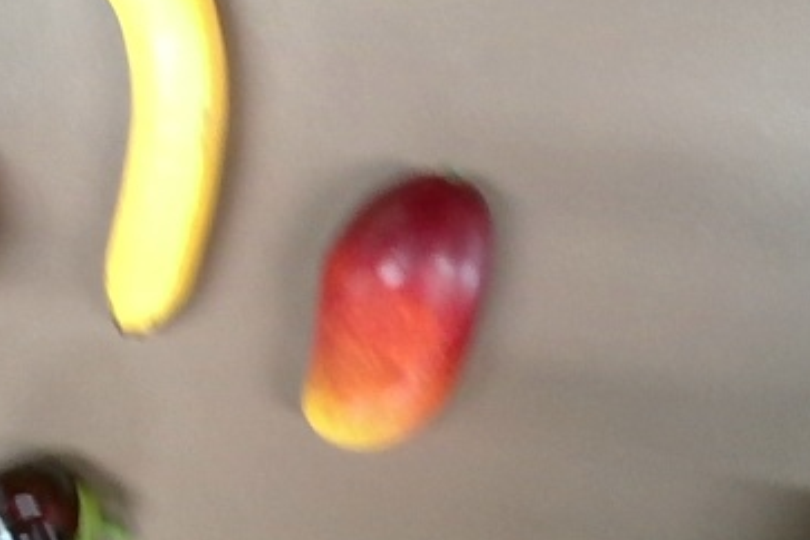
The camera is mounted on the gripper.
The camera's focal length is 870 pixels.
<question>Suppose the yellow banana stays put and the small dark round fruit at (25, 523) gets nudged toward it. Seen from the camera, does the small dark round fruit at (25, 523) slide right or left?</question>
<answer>right</answer>
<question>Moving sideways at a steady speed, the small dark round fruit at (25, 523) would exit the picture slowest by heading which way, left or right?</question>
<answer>right</answer>
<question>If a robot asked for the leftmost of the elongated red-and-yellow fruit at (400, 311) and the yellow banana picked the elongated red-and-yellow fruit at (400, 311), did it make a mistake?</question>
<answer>yes</answer>
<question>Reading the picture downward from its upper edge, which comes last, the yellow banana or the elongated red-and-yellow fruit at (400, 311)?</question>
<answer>the elongated red-and-yellow fruit</answer>
